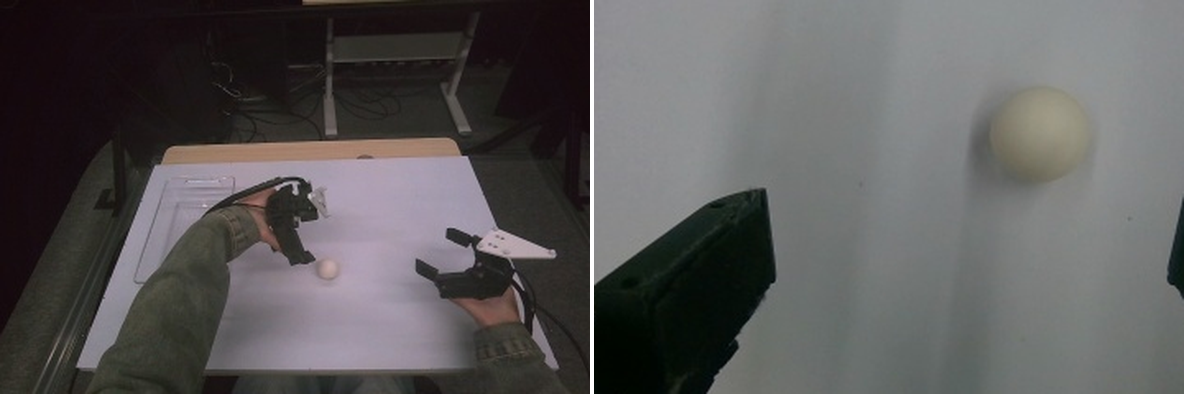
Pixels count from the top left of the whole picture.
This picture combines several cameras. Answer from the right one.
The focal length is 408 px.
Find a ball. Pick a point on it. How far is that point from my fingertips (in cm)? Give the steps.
Where the fingertips would meet: at (969, 203), depth ~ 11.4 cm
Ball: at (1039, 134), depth ~ 15.7 cm
Forward = object depth - fingertip depth = 15.7 - 11.4 = 4.3 cm
Right of the fingertips ~ 3.1 cm
Down from the fingertips ~ -2.4 cm
Total distance = sqrt(forward**2 + right**2 + down**2) = sqrt(4.3**2 + 3.1**2 + (-2.4)**2) = 5.8 cm
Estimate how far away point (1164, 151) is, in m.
0.19
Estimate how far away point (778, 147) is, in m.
0.21
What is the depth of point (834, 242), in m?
0.20
